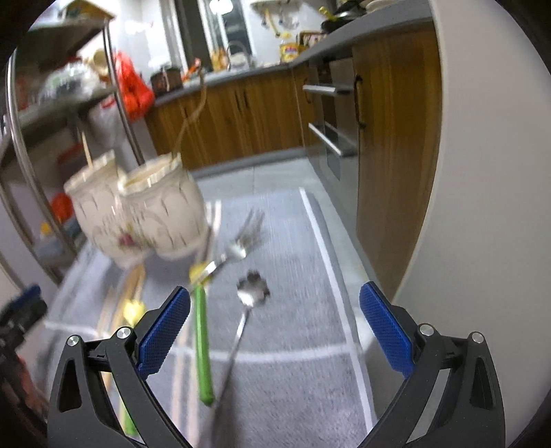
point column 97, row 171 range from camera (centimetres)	16.2
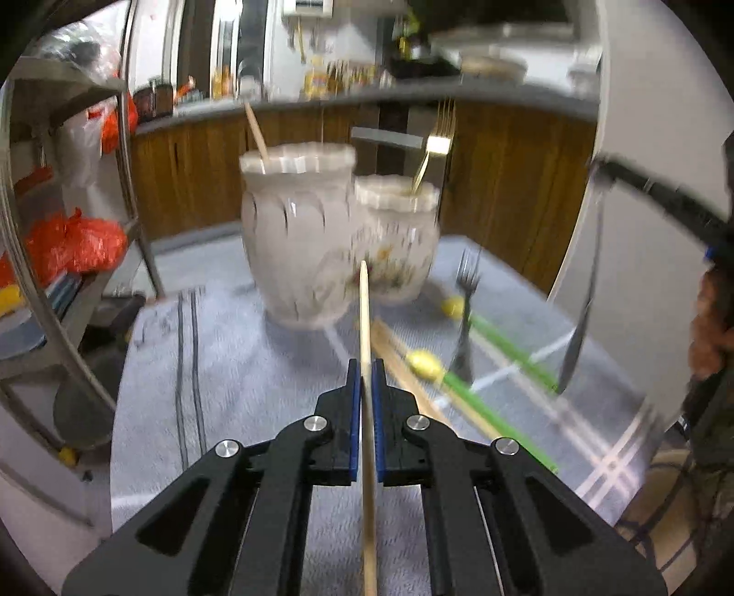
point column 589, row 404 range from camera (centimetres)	16.6
